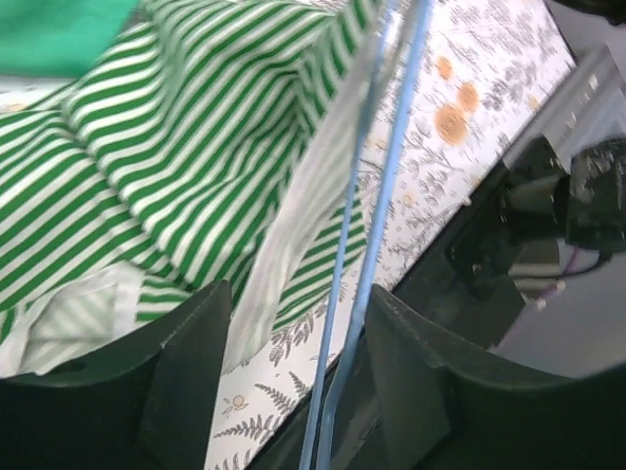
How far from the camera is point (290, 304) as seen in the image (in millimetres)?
302

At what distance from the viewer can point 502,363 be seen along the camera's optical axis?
0.264 ft

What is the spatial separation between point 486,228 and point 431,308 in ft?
0.333

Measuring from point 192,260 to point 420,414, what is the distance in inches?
5.99

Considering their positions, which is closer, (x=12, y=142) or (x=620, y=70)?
(x=12, y=142)

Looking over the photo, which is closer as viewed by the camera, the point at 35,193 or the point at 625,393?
the point at 625,393

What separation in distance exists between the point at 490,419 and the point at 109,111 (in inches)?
9.10

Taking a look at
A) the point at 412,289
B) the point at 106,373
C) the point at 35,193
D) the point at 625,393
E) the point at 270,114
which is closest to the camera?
the point at 625,393

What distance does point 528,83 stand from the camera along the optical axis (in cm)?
47.2

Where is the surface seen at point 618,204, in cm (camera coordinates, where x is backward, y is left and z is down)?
(-31.2, -22.7, -2.2)

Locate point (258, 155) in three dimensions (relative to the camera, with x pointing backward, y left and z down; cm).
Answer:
(-24.4, 3.2, -4.7)

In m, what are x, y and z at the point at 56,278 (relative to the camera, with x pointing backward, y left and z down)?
(-0.222, 0.141, 0.024)

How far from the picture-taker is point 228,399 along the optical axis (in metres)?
0.287

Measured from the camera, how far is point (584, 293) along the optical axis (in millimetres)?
494

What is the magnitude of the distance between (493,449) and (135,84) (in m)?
0.247

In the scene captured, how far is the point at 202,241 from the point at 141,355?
5.26 inches

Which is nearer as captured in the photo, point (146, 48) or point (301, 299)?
point (146, 48)

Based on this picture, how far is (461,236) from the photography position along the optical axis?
1.306ft

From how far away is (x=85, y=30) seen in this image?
247 mm

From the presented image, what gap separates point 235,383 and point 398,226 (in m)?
0.190

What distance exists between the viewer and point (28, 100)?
9.58 inches

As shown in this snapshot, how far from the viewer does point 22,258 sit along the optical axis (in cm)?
21.3

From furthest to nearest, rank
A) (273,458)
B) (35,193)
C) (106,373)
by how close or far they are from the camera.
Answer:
(273,458), (35,193), (106,373)
